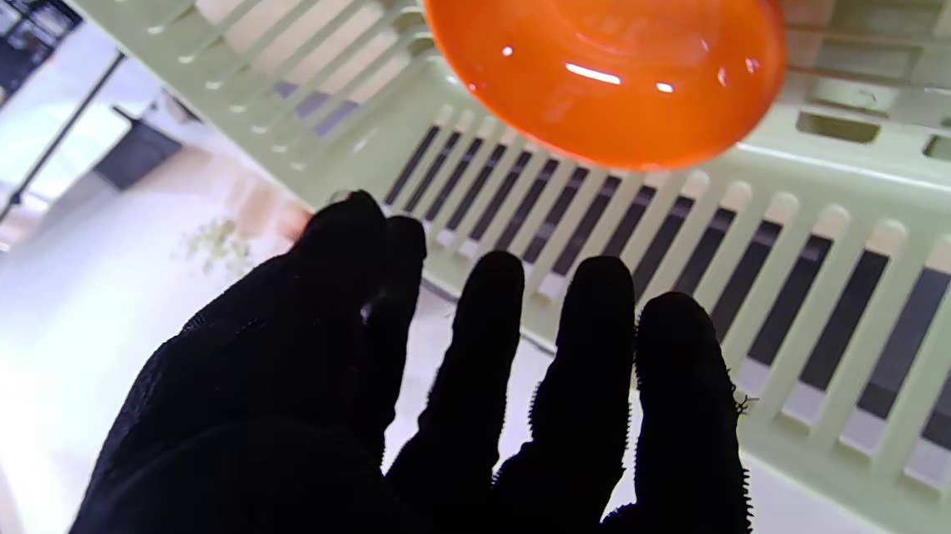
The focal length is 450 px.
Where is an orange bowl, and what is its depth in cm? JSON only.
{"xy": [612, 43], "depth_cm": 21.6}
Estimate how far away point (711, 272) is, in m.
0.228
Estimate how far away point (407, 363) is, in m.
0.486
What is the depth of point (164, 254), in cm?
69.5
